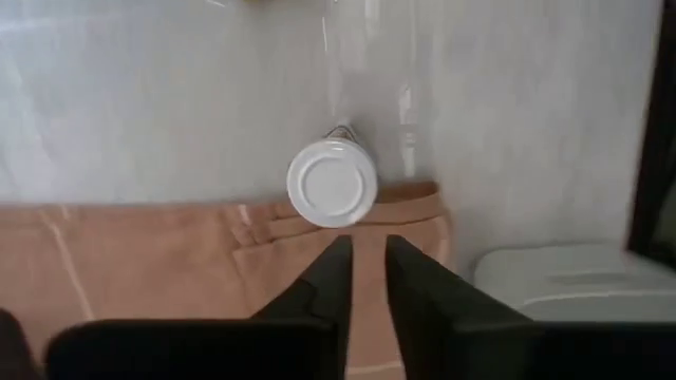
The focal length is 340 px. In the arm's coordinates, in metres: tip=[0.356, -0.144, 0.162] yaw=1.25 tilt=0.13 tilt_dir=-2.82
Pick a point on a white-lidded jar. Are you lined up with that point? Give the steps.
White-lidded jar: pixel (333, 182)
Spot straight below the gripper: (371, 201)
Error right in the image ≈ -0.019 m
Error up in the image ≈ 0.010 m
Image right, in the arm's axes = (cos(yaw), sin(yaw)) = (cos(1.25), sin(1.25)) = (0.315, 0.949)
Image up, in the arm's axes = (-sin(yaw), cos(yaw)) = (-0.949, 0.315)
Move = error right · image right + error up · image up = -0.019 · (0.315, 0.949) + 0.010 · (-0.949, 0.315) = (-0.015, -0.015) m
Goal = tip + move = (0.356, -0.144) + (-0.015, -0.015) = (0.341, -0.159) m
Distance to move = √((-0.015)² + (-0.015)²) = 0.021 m
Lined up (within 0.02 m)? 0.021 ≥ 0.02, so no
